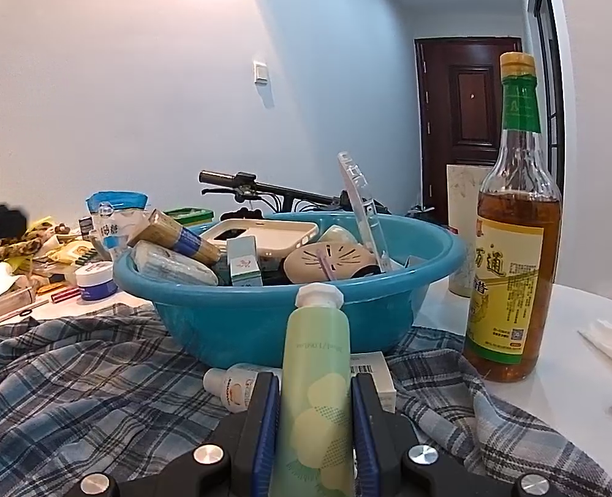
<question>Point x=187, y=384 vs point x=230, y=390, which is nearer the lens?</question>
<answer>point x=230, y=390</answer>
<question>What's the additional depth of point x=219, y=375 compared with point x=425, y=418, in centimetres? A rough figure will do. Just the number.</question>
<answer>6</answer>
<question>So which is further, point x=376, y=37 or point x=426, y=13?</question>
<answer>point x=426, y=13</answer>
<question>Checking: how far is point x=568, y=398 from my camera right now, in centimetres? A rough figure will do. Just the number.</question>
<answer>24</answer>
